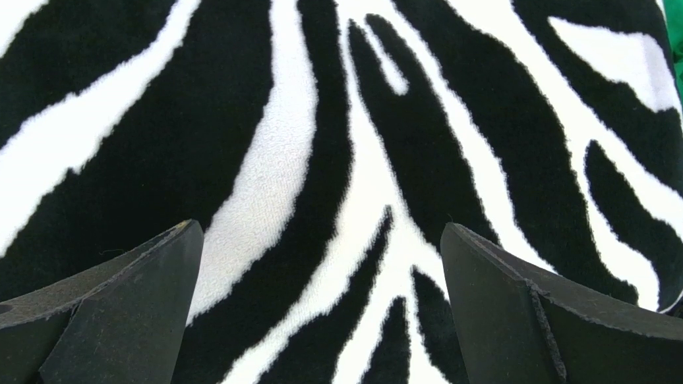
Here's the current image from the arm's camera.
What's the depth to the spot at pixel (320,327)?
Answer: The depth is 203 mm.
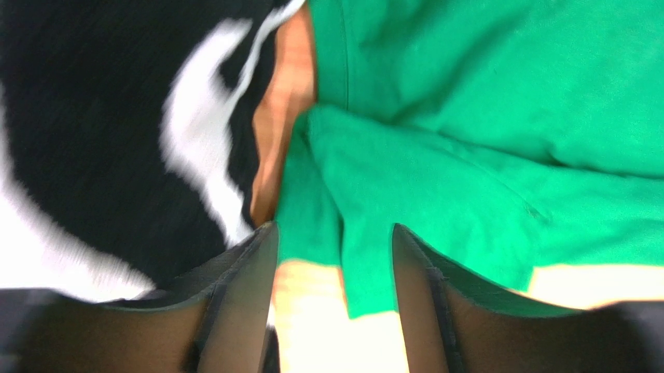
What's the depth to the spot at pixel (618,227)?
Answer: The depth is 302 mm.
